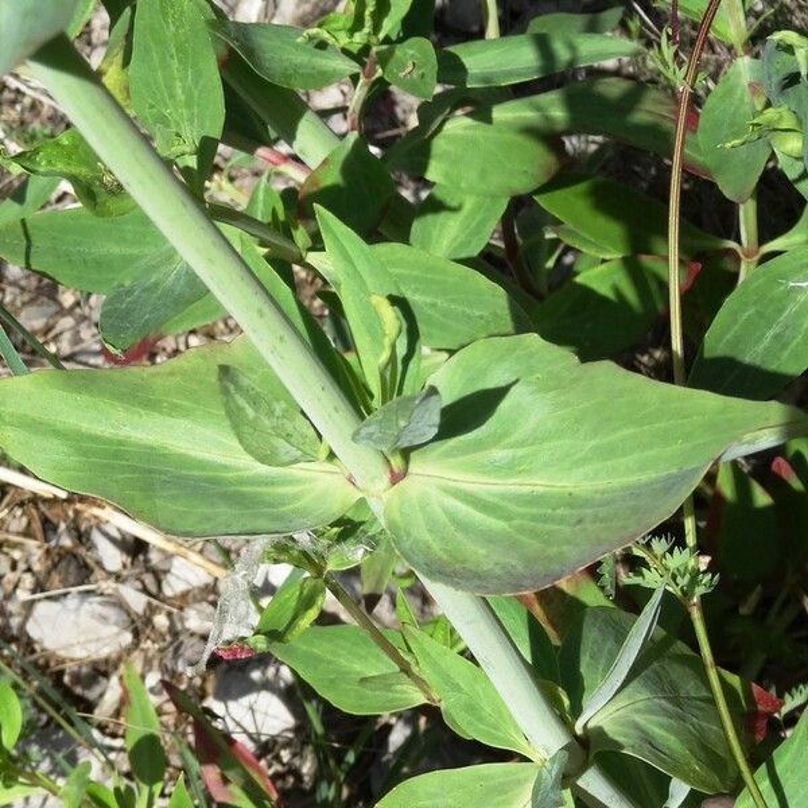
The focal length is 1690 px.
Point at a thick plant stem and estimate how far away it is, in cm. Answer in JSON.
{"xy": [209, 255], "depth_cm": 28.5}
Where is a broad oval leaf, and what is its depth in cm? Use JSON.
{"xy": [525, 132], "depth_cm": 43.0}
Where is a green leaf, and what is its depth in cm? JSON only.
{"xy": [555, 465], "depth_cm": 32.5}
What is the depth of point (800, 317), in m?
0.41
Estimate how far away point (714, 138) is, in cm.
41.4
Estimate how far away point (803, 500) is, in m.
0.46
